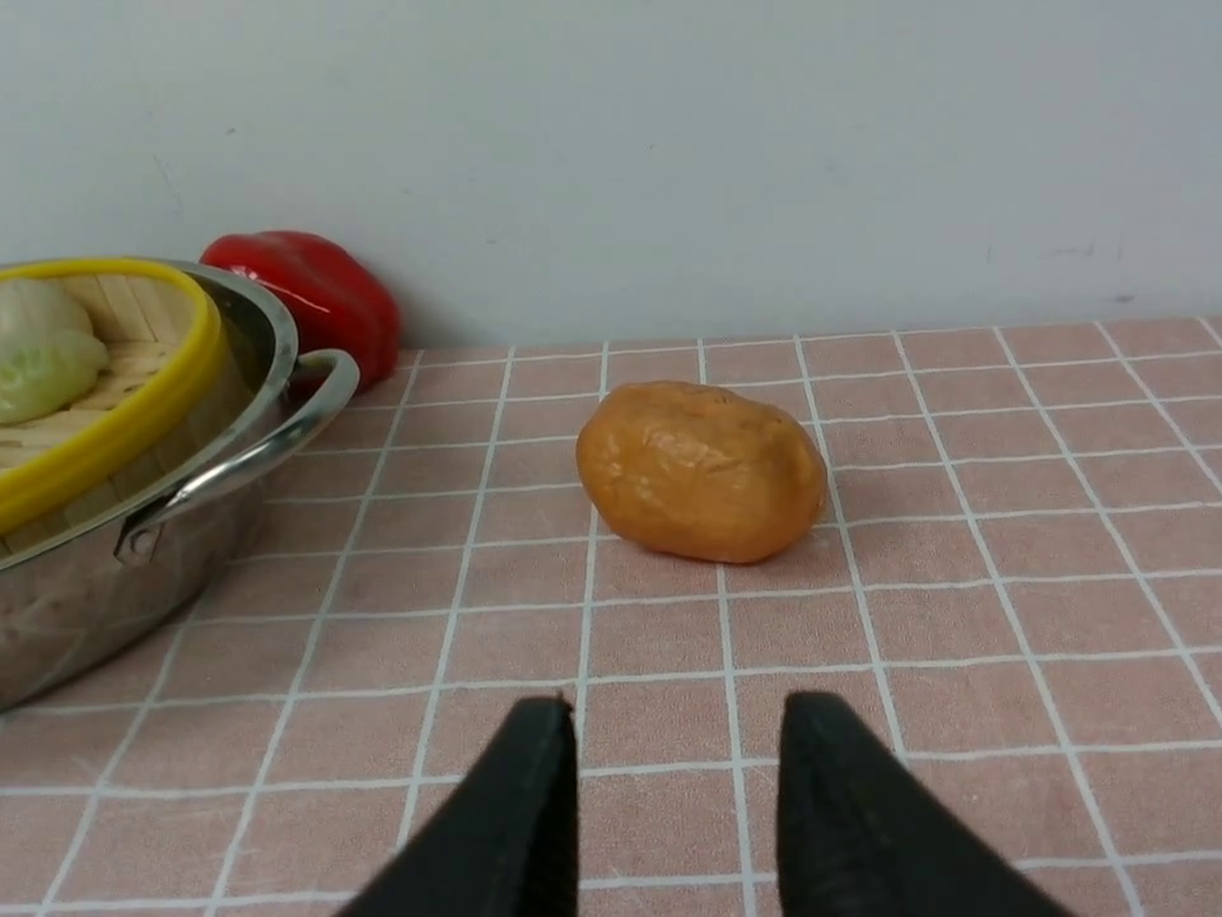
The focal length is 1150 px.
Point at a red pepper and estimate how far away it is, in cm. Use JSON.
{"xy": [341, 307], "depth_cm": 52.4}
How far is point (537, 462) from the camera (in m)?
0.49
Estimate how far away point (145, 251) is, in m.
0.57
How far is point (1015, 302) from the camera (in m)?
0.56
